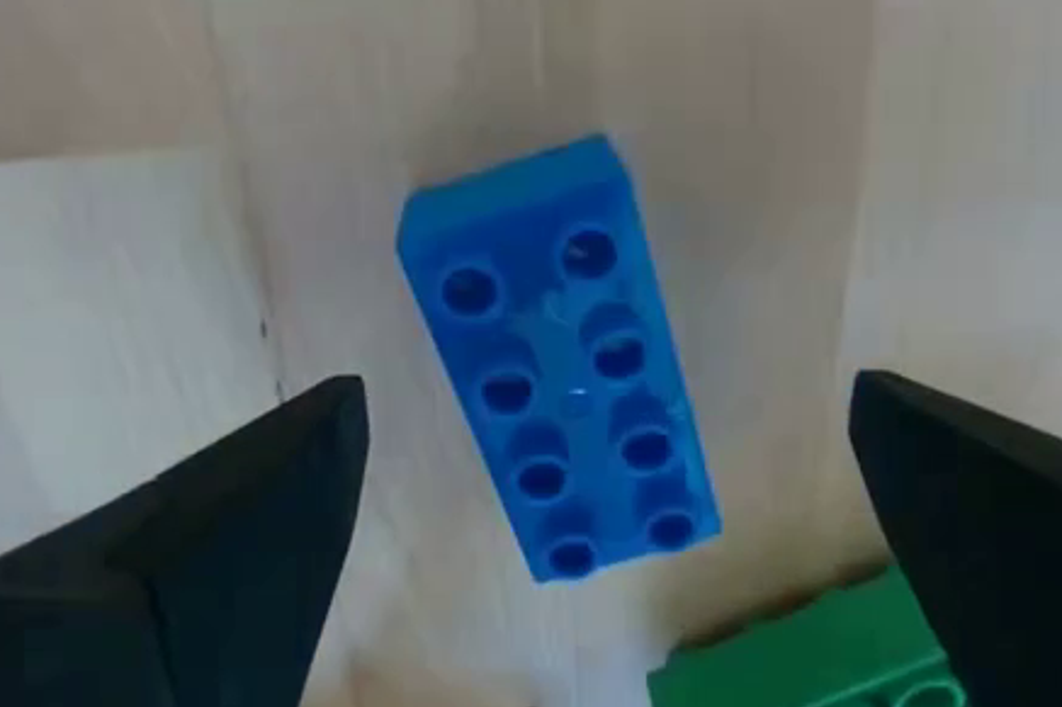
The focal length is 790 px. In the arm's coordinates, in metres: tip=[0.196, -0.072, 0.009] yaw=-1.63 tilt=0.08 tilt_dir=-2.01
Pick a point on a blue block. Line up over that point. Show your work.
Blue block: pixel (567, 392)
Going straight down, the gripper lands at: (602, 413)
Error right in the image: about -0.004 m
Error up in the image: about 0.003 m
Image right, in the arm's axes = (cos(yaw), sin(yaw)) = (cos(-1.63), sin(-1.63)) = (-0.059, -0.998)
Image up, in the arm's axes = (-sin(yaw), cos(yaw)) = (0.998, -0.059)
Move = error right * image right + error up * image up = -0.004 * (-0.059, -0.998) + 0.003 * (0.998, -0.059) = (0.003, 0.004) m
Goal = tip + move = (0.196, -0.072) + (0.003, 0.004) = (0.199, -0.068) m
Length of the move = sqrt(0.003^2 + 0.004^2) = 0.005 m
Lined up before the move (within 0.02 m)? 0.005 < 0.02, so yes
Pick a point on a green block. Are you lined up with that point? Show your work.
Green block: pixel (800, 657)
Going straight down, the gripper lands at: (602, 413)
Error right in the image: about 0.045 m
Error up in the image: about -0.066 m
Image right, in the arm's axes = (cos(yaw), sin(yaw)) = (cos(-1.63), sin(-1.63)) = (-0.059, -0.998)
Image up, in the arm's axes = (-sin(yaw), cos(yaw)) = (0.998, -0.059)
Move = error right * image right + error up * image up = 0.045 * (-0.059, -0.998) + (-0.066) * (0.998, -0.059) = (-0.069, -0.041) m
Goal = tip + move = (0.196, -0.072) + (-0.069, -0.041) = (0.127, -0.113) m
Length of the move = sqrt((-0.069)^2 + (-0.041)^2) = 0.080 m
Lined up (within 0.02 m)? 0.080 >= 0.02, so no
